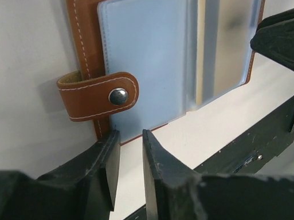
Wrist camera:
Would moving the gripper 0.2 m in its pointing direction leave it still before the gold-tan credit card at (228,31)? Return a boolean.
false

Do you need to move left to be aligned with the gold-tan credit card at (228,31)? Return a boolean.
false

